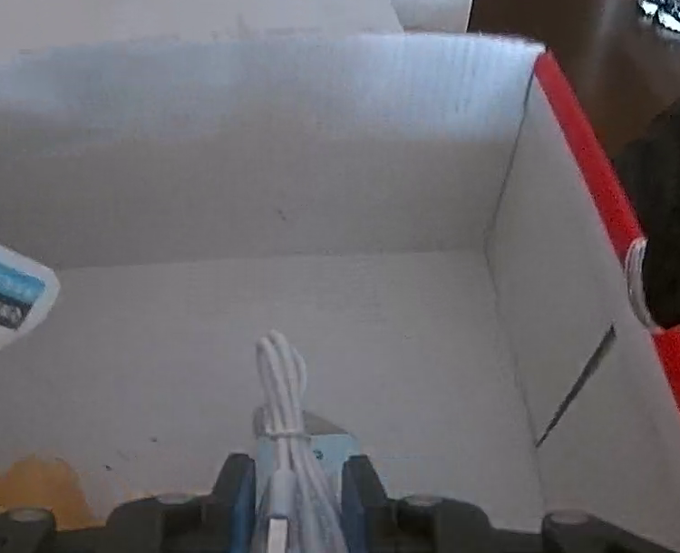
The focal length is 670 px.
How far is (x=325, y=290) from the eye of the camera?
284 mm

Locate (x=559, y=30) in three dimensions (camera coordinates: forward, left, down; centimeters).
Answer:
(200.4, -71.4, -79.8)

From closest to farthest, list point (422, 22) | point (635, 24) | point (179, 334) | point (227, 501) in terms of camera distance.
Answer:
point (227, 501) < point (179, 334) < point (422, 22) < point (635, 24)

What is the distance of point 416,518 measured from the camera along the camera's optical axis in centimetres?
9.7

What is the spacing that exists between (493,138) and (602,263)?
86 mm

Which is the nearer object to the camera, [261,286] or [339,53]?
[339,53]

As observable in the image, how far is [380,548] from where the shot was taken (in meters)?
0.096

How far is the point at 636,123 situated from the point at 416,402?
1734 millimetres

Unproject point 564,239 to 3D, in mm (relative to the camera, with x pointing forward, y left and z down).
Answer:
(213, -74, -13)

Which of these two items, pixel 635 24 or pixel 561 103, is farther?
pixel 635 24

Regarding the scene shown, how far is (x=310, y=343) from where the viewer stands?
268 millimetres

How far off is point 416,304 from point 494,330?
35 millimetres

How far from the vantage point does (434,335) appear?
0.898 ft

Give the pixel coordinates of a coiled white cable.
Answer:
[290,419]

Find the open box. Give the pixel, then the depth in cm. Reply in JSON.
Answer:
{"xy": [172, 164], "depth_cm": 24.9}

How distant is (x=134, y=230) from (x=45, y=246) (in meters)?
0.041

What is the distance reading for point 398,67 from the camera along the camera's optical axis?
22.7 cm

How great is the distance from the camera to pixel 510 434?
0.246 meters

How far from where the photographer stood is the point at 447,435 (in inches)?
9.66
